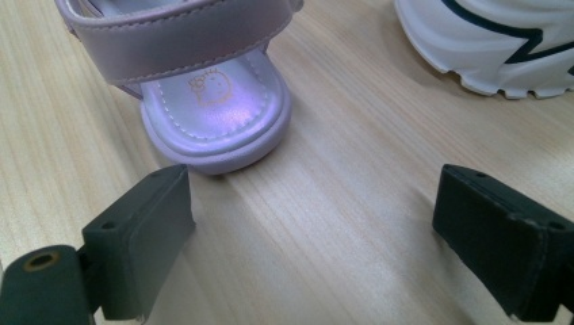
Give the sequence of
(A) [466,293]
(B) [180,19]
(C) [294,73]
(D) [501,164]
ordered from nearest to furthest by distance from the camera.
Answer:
1. (B) [180,19]
2. (A) [466,293]
3. (D) [501,164]
4. (C) [294,73]

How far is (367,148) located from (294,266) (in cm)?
5.2

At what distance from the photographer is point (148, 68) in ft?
0.233

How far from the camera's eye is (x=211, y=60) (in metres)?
0.073

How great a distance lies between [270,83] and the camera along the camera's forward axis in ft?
0.356

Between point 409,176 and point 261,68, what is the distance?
0.223 feet

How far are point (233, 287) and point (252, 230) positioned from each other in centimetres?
1.9

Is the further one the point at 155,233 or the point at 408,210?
the point at 408,210

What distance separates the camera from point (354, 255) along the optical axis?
9.5 cm

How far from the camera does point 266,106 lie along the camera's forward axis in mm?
103

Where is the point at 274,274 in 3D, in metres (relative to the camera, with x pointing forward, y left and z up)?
(0.093, 0.004, -0.035)

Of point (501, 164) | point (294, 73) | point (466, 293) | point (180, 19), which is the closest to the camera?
point (180, 19)

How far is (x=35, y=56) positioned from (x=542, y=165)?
0.224 meters

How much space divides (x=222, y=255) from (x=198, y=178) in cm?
3.0

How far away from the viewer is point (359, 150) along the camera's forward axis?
114 mm

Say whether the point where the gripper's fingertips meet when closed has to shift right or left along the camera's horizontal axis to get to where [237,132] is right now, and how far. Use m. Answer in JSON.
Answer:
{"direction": "left", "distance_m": 0.025}

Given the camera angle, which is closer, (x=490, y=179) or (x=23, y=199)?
(x=490, y=179)

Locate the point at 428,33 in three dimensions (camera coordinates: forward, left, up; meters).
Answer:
(0.119, -0.058, 0.053)

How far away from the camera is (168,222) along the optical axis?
0.074 metres

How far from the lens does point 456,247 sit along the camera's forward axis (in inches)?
3.12

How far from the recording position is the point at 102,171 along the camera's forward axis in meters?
0.109

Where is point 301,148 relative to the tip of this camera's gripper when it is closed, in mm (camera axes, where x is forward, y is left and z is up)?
(2, 3, 12)

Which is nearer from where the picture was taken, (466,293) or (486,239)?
(486,239)

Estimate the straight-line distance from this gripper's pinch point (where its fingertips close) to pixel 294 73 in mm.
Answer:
51

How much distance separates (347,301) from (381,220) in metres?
0.029

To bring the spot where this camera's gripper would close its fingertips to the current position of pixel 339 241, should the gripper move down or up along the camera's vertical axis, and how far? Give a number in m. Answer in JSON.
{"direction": "down", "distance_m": 0.020}

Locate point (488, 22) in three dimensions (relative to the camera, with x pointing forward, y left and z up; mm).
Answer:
(106, -73, 51)
